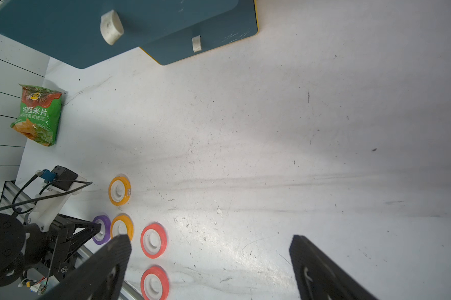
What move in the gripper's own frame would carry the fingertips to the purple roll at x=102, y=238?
left by 22.6 cm, down by 22.6 cm and forward by 17.4 cm

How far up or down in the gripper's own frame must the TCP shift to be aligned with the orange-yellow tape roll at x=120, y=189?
down by 14.0 cm

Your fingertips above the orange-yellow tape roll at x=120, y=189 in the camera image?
no

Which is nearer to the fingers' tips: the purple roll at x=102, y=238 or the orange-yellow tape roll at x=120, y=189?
the orange-yellow tape roll

